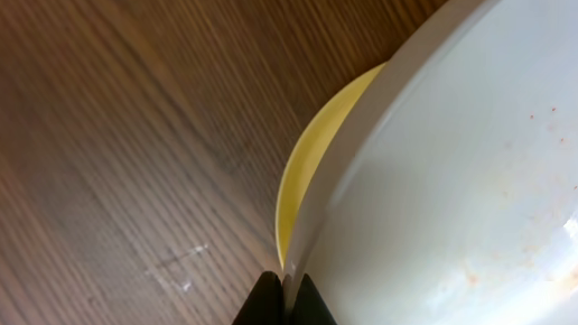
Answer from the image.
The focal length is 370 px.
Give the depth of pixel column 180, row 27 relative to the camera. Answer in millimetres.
199 mm

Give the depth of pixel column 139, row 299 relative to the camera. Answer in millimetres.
233 mm

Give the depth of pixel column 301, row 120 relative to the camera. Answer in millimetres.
205 mm

